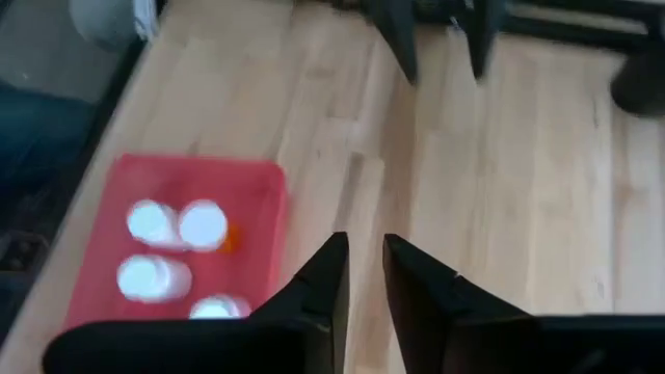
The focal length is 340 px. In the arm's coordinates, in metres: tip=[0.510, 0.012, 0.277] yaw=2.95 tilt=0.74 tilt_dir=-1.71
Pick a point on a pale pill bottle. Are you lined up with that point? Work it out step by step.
Pale pill bottle: at (153, 275)
Spot straight below the gripper: (360, 297)
Offset right in the picture ≈ -0.193 m
Offset up in the picture ≈ 0.015 m
Picture right, in the arm's axes = (cos(yaw), sin(yaw)) = (cos(2.95), sin(2.95)) = (-0.982, 0.190)
Picture up, in the arm's axes = (-sin(yaw), cos(yaw)) = (-0.190, -0.982)
Move = offset right × picture right + offset up × picture up = -0.193 × (-0.982, 0.190) + 0.015 × (-0.190, -0.982) = (0.187, -0.051) m
New position = tip + move = (0.510, 0.012) + (0.187, -0.051) = (0.697, -0.039) m
Length of the move = √(0.187² + (-0.051)²) = 0.194 m
Lined up (within 0.02 m)? 0.194 ≥ 0.02, so no
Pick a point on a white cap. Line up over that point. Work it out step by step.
White cap: at (204, 224)
Spot straight below the gripper: (360, 297)
Offset right in the picture ≈ -0.152 m
Offset up in the picture ≈ 0.063 m
Picture right, in the arm's axes = (cos(yaw), sin(yaw)) = (cos(2.95), sin(2.95)) = (-0.982, 0.190)
Picture up, in the arm's axes = (-sin(yaw), cos(yaw)) = (-0.190, -0.982)
Move = offset right × picture right + offset up × picture up = -0.152 × (-0.982, 0.190) + 0.063 × (-0.190, -0.982) = (0.137, -0.091) m
New position = tip + move = (0.510, 0.012) + (0.137, -0.091) = (0.647, -0.079) m
Length of the move = √(0.137² + (-0.091)²) = 0.164 m
Already lined up (within 0.02 m)? 0.164 ≥ 0.02, so no
